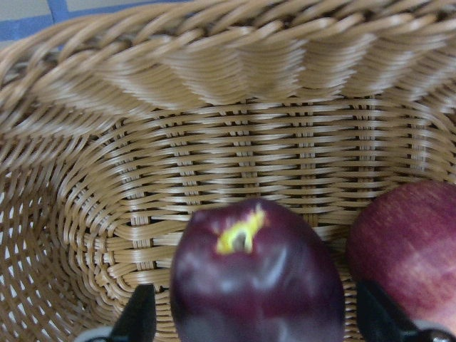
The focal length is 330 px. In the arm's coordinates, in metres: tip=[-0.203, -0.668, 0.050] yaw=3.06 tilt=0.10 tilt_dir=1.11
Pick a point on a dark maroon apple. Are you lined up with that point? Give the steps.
Dark maroon apple: at (256, 285)
Where the gripper would land: (253, 290)
Gap right in the picture ≈ 0.001 m
Gap up in the picture ≈ 0.016 m
Picture right, in the arm's axes = (cos(yaw), sin(yaw)) = (cos(3.06), sin(3.06)) = (-0.997, 0.082)
Picture up, in the arm's axes = (-sin(yaw), cos(yaw)) = (-0.082, -0.997)
Move = gap right × picture right + gap up × picture up = 0.001 × (-0.997, 0.082) + 0.016 × (-0.082, -0.997) = (-0.002, -0.016) m
Goal = tip + move = (-0.203, -0.668) + (-0.002, -0.016) = (-0.205, -0.684) m
Distance to move = √((-0.002)² + (-0.016)²) = 0.016 m
Lined up (within 0.02 m)? 0.016 < 0.02, so yes
